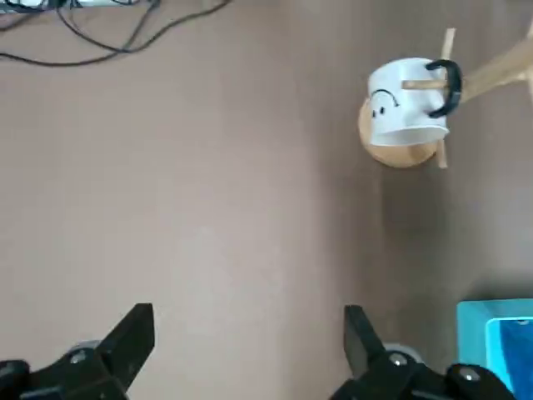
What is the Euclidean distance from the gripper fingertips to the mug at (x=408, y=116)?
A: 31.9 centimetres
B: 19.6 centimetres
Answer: A
